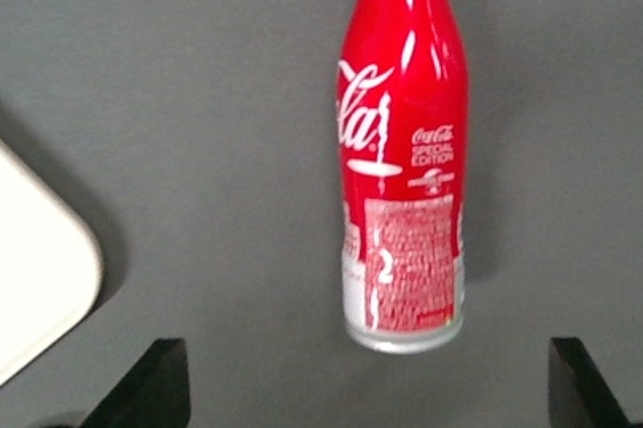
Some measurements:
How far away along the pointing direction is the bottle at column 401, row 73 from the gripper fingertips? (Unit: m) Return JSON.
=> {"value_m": 0.073}
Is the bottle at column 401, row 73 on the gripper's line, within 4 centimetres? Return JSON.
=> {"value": false}
